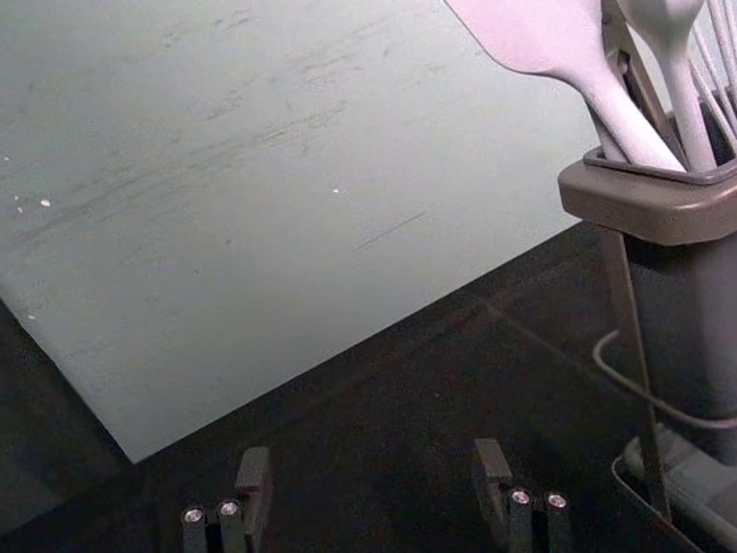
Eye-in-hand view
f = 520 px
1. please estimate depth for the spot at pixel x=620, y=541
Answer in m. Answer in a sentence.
The camera sees the spot at pixel x=620, y=541 at a depth of 0.235 meters.
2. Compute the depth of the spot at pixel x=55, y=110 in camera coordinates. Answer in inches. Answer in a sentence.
The depth of the spot at pixel x=55, y=110 is 21.8 inches.
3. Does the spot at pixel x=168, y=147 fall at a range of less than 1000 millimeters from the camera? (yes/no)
Yes
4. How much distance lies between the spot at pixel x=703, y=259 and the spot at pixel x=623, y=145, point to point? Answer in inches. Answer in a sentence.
The real-world distance between the spot at pixel x=703, y=259 and the spot at pixel x=623, y=145 is approximately 1.7 inches.
